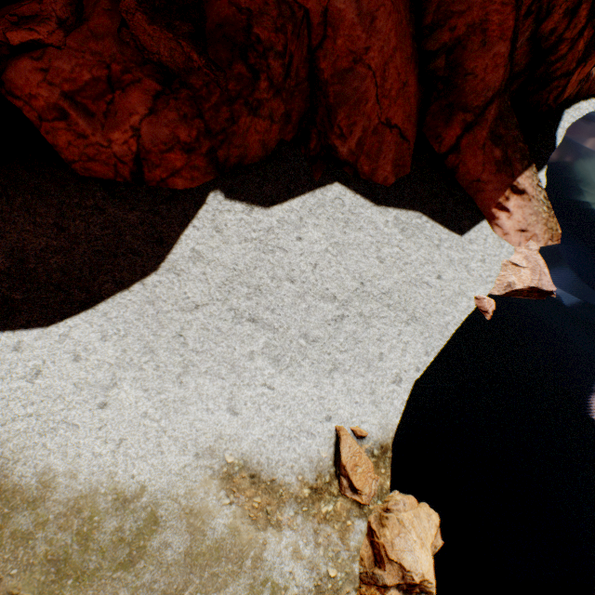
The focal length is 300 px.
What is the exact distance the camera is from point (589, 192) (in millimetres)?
14633

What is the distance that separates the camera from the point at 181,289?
733 centimetres

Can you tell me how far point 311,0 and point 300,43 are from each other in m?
0.97

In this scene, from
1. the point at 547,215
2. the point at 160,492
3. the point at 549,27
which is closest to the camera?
the point at 160,492

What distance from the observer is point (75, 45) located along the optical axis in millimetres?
6922

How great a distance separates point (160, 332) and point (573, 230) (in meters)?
16.8

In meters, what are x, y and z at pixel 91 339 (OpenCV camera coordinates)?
(-4.56, 0.94, 6.58)

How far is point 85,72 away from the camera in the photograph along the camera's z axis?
7.04 metres

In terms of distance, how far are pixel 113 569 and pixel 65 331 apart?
15.2 ft

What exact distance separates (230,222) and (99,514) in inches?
264

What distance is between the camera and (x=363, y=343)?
829 cm

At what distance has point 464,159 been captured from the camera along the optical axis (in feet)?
37.2

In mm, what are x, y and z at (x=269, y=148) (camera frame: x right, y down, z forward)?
(-821, -4318, 8609)

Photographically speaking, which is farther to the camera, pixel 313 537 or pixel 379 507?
pixel 379 507

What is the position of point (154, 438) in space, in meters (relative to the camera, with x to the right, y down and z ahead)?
(-2.90, 2.87, 6.05)

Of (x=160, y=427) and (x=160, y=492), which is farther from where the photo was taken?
(x=160, y=427)

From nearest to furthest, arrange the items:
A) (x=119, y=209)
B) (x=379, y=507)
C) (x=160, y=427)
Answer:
1. (x=160, y=427)
2. (x=379, y=507)
3. (x=119, y=209)

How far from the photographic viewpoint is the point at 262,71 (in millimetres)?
7516

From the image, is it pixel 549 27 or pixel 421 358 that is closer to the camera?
pixel 421 358

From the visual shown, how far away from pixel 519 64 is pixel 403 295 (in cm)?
1447

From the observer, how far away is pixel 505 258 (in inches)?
449

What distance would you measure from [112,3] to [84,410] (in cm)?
945

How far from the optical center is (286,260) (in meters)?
8.16
